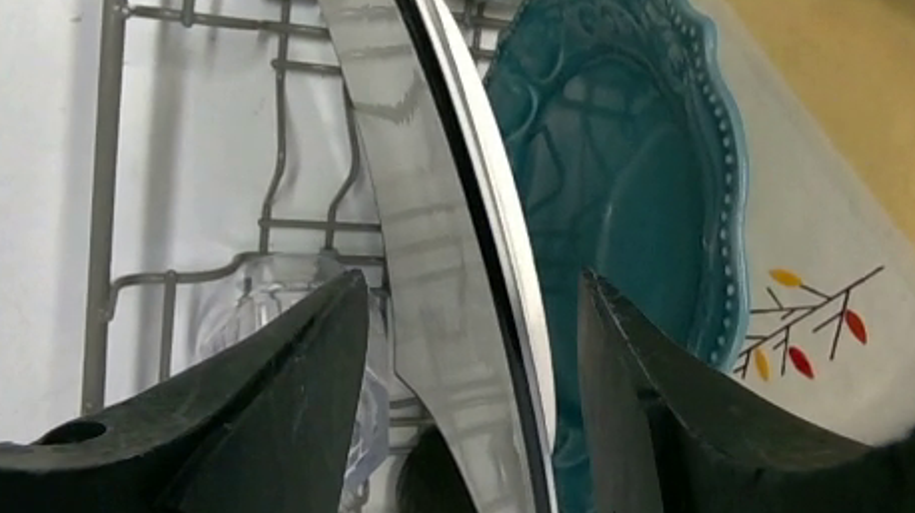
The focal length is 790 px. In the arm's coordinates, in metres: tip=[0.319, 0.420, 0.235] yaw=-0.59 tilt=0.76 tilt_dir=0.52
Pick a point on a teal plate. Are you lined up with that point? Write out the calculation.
Teal plate: at (616, 116)
Where the gripper would land if lowered vertically: (469, 290)
Gap right in the picture ≈ 0.097 m
Gap up in the picture ≈ 0.017 m
Picture right, in the arm's axes = (cos(yaw), sin(yaw)) = (cos(-0.59), sin(-0.59)) = (0.831, -0.556)
Picture up, in the arm's axes = (-sin(yaw), cos(yaw)) = (0.556, 0.831)
Move = gap right × picture right + gap up × picture up = 0.097 × (0.831, -0.556) + 0.017 × (0.556, 0.831) = (0.090, -0.040) m
New position = tip + move = (0.319, 0.420) + (0.090, -0.040) = (0.409, 0.380) m
Length of the move = √(0.090² + (-0.040)²) = 0.098 m
Lined up (within 0.02 m)? 0.098 ≥ 0.02, so no
